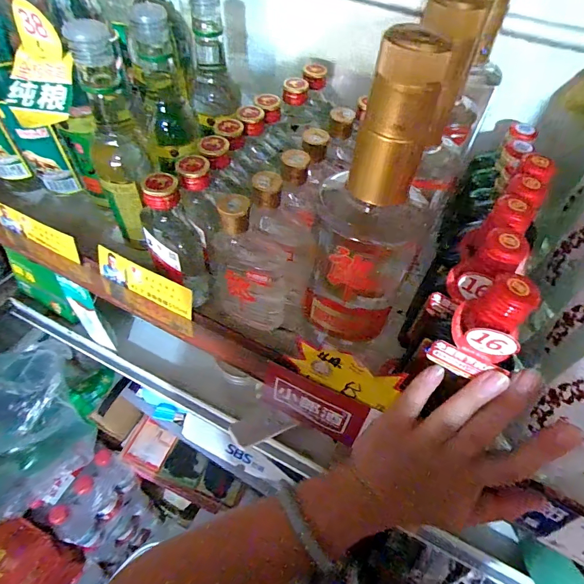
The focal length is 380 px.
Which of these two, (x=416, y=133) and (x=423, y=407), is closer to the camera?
(x=416, y=133)

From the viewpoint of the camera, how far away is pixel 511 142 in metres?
0.36

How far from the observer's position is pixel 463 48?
0.21m

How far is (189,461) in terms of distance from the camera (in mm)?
874

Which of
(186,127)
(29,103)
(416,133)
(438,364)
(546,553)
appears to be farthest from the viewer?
(546,553)

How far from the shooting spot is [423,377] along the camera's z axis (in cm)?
27.3

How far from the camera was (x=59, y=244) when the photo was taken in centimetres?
38.8

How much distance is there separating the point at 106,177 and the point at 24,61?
105 mm

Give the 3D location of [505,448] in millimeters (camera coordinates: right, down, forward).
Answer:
(148, 109, 266)

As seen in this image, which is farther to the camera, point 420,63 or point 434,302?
point 434,302

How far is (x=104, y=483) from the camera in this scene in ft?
2.73

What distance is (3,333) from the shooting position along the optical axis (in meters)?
0.90

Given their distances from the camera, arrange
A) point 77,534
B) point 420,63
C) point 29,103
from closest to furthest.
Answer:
point 420,63 < point 29,103 < point 77,534

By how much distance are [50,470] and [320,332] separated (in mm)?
767

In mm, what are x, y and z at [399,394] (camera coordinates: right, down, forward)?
(82, 78, 293)

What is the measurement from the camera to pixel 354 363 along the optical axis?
0.30m

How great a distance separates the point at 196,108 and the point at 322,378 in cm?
30.1

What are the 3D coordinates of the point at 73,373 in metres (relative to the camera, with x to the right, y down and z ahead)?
(-0.463, 0.173, 0.813)

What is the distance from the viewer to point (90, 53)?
27.8 centimetres

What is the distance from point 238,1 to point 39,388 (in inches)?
27.06

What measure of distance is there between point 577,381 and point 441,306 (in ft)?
0.30

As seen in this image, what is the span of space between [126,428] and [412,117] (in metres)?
0.92

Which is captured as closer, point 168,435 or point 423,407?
point 423,407
